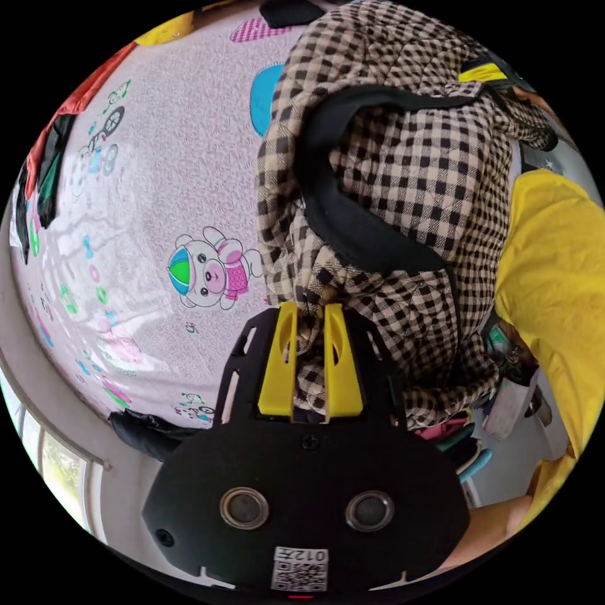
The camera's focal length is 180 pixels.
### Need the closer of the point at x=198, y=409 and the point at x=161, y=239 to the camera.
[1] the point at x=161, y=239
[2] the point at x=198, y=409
1

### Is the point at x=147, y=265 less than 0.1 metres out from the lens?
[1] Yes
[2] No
2

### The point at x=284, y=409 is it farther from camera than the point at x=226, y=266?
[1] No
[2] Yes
1

